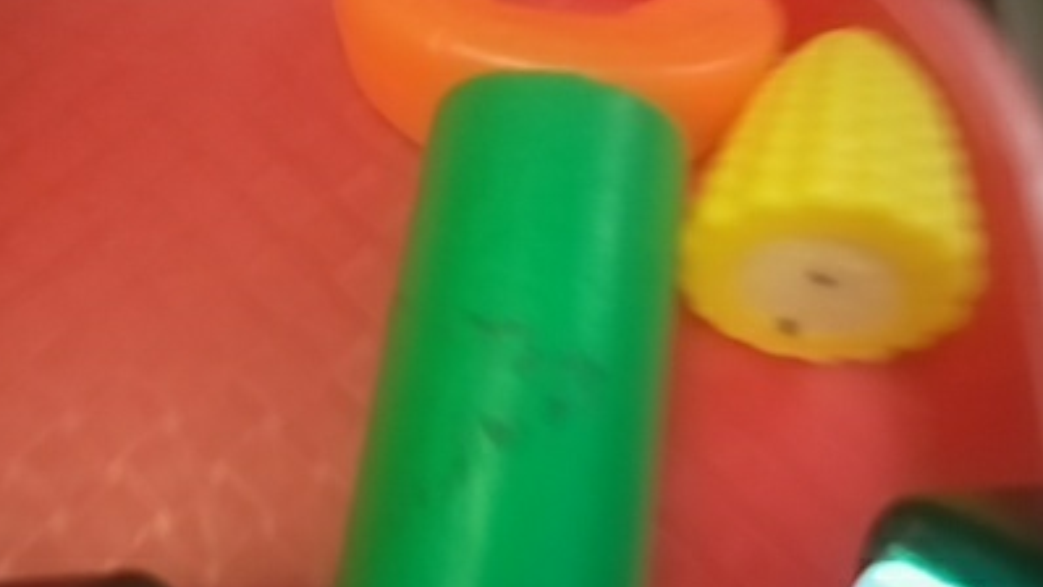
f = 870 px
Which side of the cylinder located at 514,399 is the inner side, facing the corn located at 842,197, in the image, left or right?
right

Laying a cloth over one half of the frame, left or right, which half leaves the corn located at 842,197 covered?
right

